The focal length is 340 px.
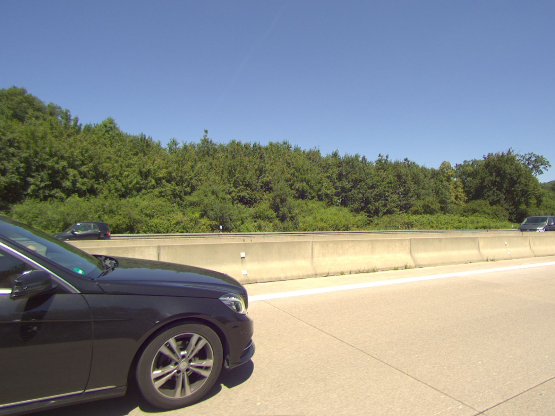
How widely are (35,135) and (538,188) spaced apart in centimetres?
8745

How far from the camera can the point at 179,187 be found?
34.2 metres

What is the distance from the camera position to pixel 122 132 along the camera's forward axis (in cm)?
4675

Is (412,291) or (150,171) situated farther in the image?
(150,171)

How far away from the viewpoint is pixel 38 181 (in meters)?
28.1

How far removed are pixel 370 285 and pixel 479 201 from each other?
7257cm

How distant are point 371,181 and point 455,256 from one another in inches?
2312

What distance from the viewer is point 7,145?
2831 cm

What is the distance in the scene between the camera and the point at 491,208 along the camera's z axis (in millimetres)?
65855

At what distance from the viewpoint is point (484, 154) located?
244ft

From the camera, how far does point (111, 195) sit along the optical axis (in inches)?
1088

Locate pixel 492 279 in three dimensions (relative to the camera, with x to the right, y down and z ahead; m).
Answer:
(4.96, 1.58, 7.78)

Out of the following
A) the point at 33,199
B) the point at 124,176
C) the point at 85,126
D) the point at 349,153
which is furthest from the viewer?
the point at 349,153

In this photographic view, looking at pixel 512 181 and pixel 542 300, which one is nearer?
pixel 542 300

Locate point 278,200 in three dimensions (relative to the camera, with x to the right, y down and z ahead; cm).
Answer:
(10, -74, 3604)

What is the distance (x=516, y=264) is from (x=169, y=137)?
2106 inches

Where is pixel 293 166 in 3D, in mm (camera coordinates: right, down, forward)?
(2162, -5449, 46213)

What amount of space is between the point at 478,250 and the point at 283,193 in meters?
26.4

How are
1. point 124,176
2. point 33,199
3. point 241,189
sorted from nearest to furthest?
point 33,199 → point 124,176 → point 241,189

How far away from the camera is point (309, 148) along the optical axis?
62.3m

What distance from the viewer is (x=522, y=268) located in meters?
9.51

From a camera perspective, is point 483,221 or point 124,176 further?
point 483,221

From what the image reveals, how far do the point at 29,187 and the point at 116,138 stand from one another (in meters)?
17.0
